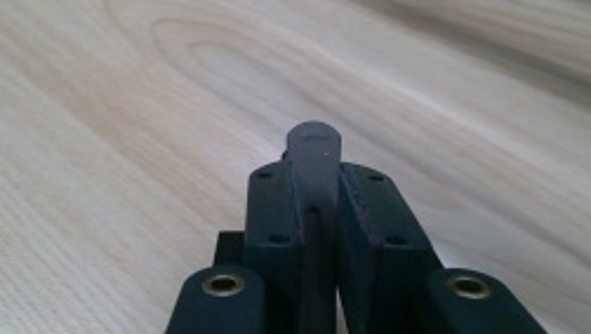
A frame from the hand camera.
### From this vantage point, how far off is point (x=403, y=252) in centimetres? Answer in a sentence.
The camera's distance to point (x=403, y=252) comes out to 7.4 cm.

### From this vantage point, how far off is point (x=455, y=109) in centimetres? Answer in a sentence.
The camera's distance to point (x=455, y=109) comes out to 15.1 cm.

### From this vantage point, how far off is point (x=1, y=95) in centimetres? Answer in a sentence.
The camera's distance to point (x=1, y=95) comes out to 17.6 cm.

